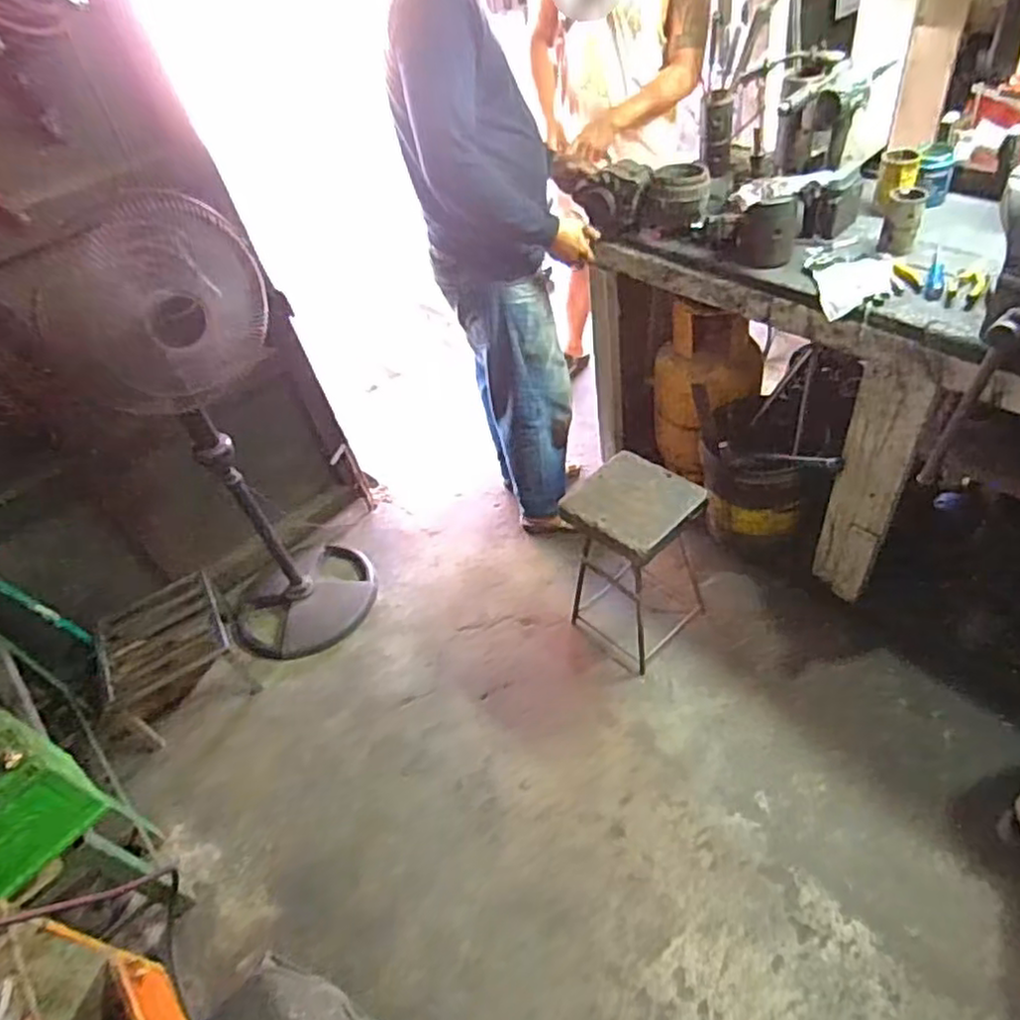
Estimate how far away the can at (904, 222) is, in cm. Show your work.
Edges: (915, 186), (896, 257)
Physical size ≈ 14.5 cm
Size in the image = √((915 - 896)² + (257 - 186)²) = 73 px
Focal length ≈ 670 px
Distance = focal length × physical size / size in the image = 670 × 14.5 / 73 = 133.1 cm
